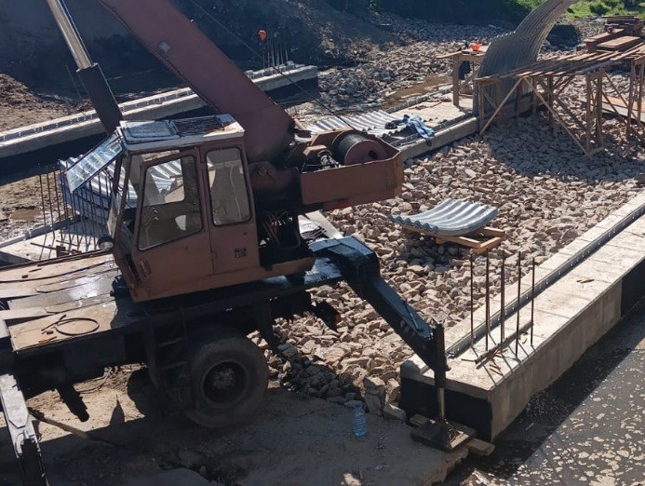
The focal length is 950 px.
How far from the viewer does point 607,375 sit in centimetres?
918

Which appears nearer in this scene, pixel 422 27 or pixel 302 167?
pixel 302 167

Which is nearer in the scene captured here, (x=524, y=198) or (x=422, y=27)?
(x=524, y=198)

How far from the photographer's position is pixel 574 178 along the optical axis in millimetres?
14904

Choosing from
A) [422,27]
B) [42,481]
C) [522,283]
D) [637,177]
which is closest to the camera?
[42,481]

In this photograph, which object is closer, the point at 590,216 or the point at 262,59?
the point at 590,216

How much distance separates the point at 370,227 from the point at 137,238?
5.57 meters

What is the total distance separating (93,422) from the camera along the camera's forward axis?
28.2 ft

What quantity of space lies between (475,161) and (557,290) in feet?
20.6

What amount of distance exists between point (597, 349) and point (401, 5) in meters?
25.3

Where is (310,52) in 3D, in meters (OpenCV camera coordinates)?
(-0.33, -5.37, 26.70)

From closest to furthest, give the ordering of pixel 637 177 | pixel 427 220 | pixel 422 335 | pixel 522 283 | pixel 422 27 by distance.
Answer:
1. pixel 422 335
2. pixel 522 283
3. pixel 427 220
4. pixel 637 177
5. pixel 422 27

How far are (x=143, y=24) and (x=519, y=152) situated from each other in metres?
9.42

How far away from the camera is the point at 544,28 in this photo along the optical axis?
1756cm

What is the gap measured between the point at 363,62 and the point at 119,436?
19.5 meters

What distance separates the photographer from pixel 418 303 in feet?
34.3

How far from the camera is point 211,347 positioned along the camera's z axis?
7648 millimetres

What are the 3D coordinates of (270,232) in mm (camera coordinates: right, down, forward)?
(-437, -96, 8191)

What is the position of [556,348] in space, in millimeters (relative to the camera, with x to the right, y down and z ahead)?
(2193, 992, 8850)

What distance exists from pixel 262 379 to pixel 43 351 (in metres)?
1.73

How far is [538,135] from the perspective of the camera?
16.9 metres

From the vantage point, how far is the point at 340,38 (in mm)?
27899

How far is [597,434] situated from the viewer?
27.0 ft
